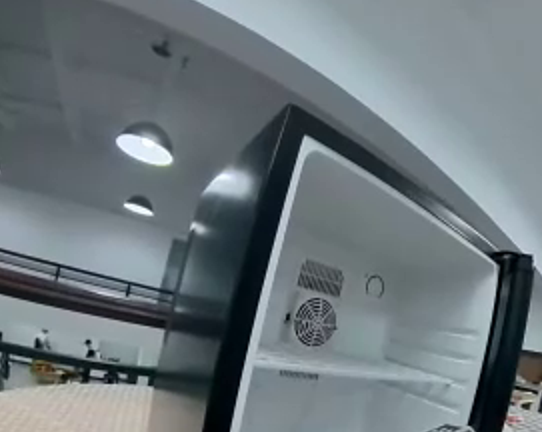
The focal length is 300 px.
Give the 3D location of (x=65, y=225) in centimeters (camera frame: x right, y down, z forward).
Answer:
(-366.3, -0.2, 510.0)

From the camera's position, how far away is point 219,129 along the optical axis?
3.737 m

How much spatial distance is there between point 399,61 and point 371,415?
6.482 feet

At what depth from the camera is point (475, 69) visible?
2228 millimetres

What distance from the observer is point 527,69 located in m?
2.092

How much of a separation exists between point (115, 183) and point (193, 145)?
1779 millimetres

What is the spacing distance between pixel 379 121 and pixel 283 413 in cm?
152.1

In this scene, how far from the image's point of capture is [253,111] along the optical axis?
334.3 cm

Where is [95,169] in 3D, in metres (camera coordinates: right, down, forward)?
(-2.776, -0.833, 4.727)

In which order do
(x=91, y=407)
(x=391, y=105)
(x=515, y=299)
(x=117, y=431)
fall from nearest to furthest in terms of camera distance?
(x=515, y=299), (x=117, y=431), (x=91, y=407), (x=391, y=105)

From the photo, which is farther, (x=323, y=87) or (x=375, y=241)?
(x=323, y=87)

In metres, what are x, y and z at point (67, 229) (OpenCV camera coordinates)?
(-3.636, 0.071, 5.111)

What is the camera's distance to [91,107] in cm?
369.0

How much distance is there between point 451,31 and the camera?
2102 mm

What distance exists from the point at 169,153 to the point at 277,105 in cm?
118.2

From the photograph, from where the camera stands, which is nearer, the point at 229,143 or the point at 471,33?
the point at 471,33

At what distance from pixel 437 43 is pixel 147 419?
2.763m

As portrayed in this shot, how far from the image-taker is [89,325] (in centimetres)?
433.9

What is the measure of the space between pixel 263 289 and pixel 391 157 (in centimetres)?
180.2

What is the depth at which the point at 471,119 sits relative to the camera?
2091 millimetres

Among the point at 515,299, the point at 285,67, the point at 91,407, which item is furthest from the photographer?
the point at 285,67

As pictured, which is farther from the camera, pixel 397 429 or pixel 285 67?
pixel 285 67

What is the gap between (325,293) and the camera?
1.599ft
